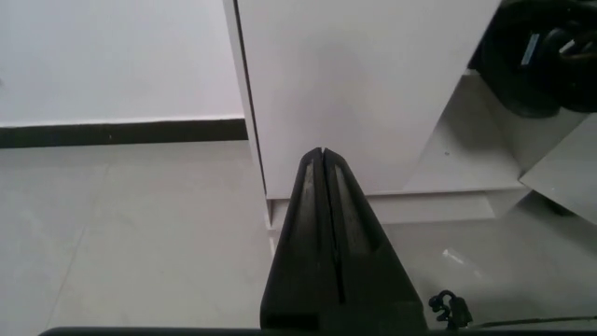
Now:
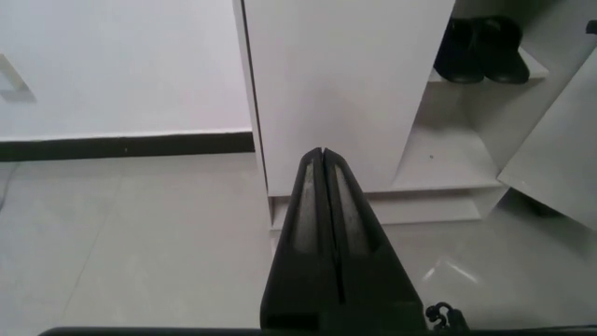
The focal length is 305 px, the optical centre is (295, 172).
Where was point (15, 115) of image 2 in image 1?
out of view
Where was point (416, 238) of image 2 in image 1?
[425, 239]
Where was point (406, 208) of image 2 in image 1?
[415, 206]
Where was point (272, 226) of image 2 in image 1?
[271, 225]
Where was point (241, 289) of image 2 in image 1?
[237, 295]
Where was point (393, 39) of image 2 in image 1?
[422, 29]
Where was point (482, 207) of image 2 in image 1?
[498, 207]
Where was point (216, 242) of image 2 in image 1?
[211, 242]
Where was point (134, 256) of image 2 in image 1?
[122, 256]
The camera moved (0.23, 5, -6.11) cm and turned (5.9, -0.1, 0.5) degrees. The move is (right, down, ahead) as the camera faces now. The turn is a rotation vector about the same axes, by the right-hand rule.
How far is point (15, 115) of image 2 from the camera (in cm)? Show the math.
Match in image 1: out of view, so can't triangulate
Depth ~ 67.8 cm
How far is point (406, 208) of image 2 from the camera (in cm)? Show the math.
Match in image 1: (415, 206)
Lens distortion: small
Corrected for the turn = (415, 206) rotated by (-5.9, 0.1, -0.5) degrees = (418, 237)
Parallax in y = 237 - 208 = 29 px
Pixels from centre = 237 - 172 = 65 px
Depth = (focal length * move down - pixels from centre * move ahead) / parallax = (305 * 5 - 65 * (-6.11)) / 29 = (1525 - (-397.15)) / 29 = 1922.15 / 29 = 66.3 cm
